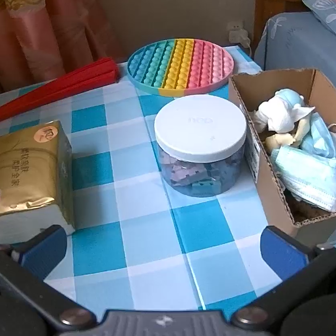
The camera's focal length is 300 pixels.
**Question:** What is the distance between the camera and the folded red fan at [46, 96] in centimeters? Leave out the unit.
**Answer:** 48.2

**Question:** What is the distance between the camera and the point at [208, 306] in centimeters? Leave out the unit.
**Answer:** 25.0

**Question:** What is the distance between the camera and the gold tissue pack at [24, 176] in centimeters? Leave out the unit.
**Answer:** 29.1

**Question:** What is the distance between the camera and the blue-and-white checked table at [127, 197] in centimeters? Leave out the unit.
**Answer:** 34.3

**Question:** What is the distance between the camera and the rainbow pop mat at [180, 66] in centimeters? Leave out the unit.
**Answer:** 51.4

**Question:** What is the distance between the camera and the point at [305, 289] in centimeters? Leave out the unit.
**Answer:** 7.0

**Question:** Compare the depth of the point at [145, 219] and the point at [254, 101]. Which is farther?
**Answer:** point at [254, 101]

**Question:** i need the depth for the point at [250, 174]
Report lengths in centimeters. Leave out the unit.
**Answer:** 35.0

